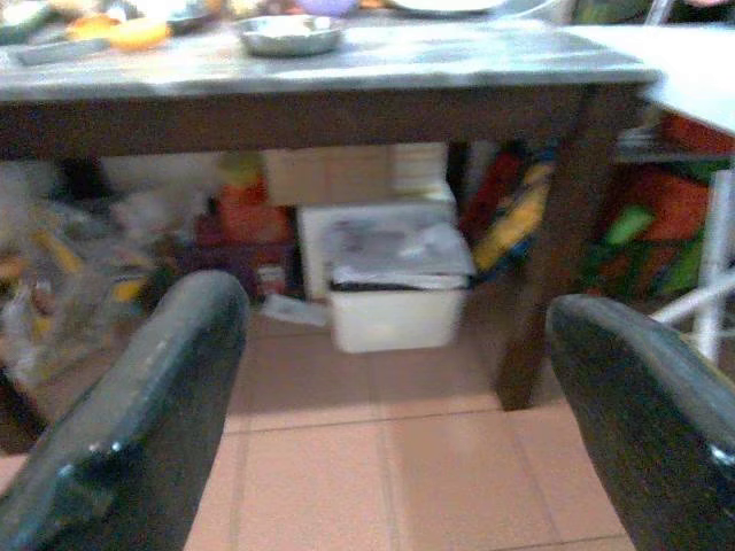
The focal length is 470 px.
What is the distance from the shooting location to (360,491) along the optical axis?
0.884m

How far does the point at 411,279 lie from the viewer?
1.001m

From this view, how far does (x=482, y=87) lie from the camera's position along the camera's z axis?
1.914 ft

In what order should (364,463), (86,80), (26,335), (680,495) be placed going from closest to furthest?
1. (680,495)
2. (86,80)
3. (364,463)
4. (26,335)

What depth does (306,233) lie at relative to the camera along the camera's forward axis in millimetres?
1174

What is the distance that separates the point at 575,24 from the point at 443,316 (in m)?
0.766

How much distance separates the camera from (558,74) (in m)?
0.563

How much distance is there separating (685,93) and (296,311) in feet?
3.178

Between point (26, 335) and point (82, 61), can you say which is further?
point (26, 335)

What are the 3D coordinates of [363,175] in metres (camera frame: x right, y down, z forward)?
(-0.025, -0.233, 1.129)

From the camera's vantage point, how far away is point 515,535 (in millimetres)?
824

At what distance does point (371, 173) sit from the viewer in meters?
1.131

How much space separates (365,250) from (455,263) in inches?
7.82

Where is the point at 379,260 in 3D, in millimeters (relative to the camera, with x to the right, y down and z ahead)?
(13, -26, 1023)

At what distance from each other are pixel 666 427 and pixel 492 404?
1.036 m

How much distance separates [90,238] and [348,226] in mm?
594

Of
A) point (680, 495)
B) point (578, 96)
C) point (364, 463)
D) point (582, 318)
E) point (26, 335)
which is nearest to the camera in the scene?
point (680, 495)

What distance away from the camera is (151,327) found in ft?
0.241

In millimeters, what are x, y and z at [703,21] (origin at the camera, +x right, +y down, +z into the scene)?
(615, -468, 880)

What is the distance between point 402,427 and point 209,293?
970 millimetres

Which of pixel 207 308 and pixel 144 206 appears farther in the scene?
pixel 144 206

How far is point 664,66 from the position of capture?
58.7 cm

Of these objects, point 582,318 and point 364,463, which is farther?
point 364,463
